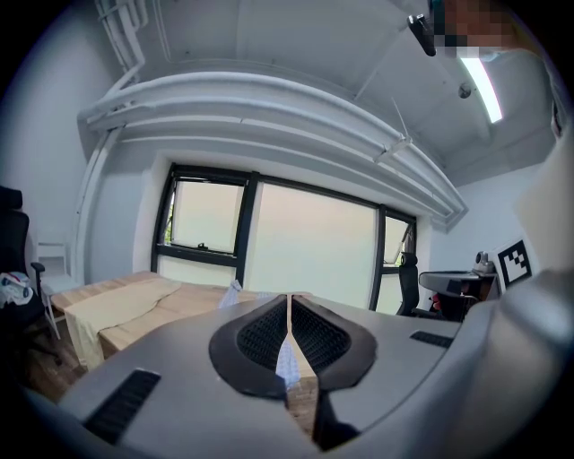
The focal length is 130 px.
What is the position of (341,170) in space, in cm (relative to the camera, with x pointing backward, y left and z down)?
(-123.6, -52.5, -58.3)

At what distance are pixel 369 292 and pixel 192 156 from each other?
8.518ft

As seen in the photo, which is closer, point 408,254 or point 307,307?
point 307,307

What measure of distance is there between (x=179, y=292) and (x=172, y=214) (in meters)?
1.01

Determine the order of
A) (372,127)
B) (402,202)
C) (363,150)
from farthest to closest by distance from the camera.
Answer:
1. (402,202)
2. (363,150)
3. (372,127)

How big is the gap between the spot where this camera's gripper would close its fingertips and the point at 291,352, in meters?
0.44

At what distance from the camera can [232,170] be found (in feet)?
4.20

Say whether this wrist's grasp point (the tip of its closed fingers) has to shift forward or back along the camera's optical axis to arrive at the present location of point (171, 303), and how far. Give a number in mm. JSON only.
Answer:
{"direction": "forward", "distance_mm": 392}

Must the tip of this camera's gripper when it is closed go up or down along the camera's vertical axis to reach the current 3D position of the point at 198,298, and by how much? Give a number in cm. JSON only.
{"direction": "down", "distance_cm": 34.5}

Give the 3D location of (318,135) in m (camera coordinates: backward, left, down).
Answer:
(-0.974, -0.250, -0.774)

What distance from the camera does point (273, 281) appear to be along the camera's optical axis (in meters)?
1.34

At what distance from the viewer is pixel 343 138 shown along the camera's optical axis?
0.95 meters

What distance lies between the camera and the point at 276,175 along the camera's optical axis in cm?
134.0

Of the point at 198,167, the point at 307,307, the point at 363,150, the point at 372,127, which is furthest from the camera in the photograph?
the point at 198,167

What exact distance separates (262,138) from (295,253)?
1.17 meters

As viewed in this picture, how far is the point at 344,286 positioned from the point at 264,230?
117.4 centimetres

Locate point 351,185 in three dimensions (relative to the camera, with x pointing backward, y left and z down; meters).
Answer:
(-1.307, -0.655, -0.463)

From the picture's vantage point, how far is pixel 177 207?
1.25 metres

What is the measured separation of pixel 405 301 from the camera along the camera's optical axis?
41.93 inches

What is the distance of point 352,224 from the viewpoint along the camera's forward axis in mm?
1614

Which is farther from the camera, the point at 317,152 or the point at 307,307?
the point at 317,152

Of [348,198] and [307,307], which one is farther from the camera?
[348,198]

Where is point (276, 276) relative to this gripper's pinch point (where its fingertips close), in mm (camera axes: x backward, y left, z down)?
(-1246, 131, 440)

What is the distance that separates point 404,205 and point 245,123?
2.13 meters

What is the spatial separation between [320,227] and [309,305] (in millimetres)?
1471

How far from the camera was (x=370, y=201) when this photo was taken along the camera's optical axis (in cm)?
165.4

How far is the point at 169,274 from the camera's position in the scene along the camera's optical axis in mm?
1083
